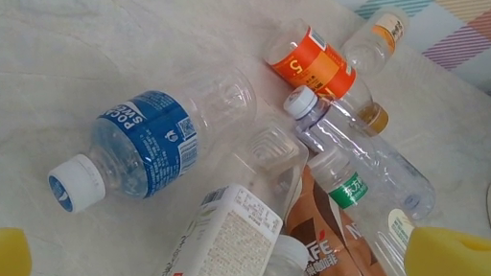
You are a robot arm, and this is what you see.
Where along the depth axis is the brown-labelled bottle at [334, 272], counting from the camera? Answer: Looking through the camera, the brown-labelled bottle at [334, 272] is about 10.8 inches away.
Where along the depth axis is the blue-labelled bottle at [148, 142], counting from the camera? Answer: Looking through the camera, the blue-labelled bottle at [148, 142] is about 9.0 inches away.
Where along the depth axis is the white-labelled bottle at [220, 267], counting from the camera? Answer: Looking through the camera, the white-labelled bottle at [220, 267] is about 8.2 inches away.
